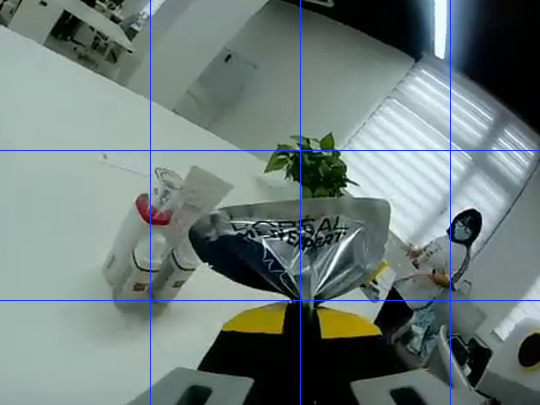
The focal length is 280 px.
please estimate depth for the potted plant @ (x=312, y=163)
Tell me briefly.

That's 1.09 meters.

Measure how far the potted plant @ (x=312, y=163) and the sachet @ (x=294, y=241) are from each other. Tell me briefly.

My estimate is 1.00 meters.

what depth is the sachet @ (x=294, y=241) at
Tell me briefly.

Looks like 0.11 meters.

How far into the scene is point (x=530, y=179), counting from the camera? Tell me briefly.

Point (x=530, y=179) sits about 1.71 meters away.

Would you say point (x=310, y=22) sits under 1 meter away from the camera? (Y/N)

N.

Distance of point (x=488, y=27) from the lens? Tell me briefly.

About 1.42 meters.

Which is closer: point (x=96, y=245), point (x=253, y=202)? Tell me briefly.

Point (x=96, y=245) is in front.

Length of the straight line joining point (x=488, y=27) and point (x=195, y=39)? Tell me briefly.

They're about 2.87 meters apart.

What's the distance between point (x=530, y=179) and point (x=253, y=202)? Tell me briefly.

Around 2.61 meters.

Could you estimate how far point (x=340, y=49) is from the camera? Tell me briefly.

I'd estimate 2.76 meters.

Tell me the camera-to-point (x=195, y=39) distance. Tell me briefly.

2.43 meters.

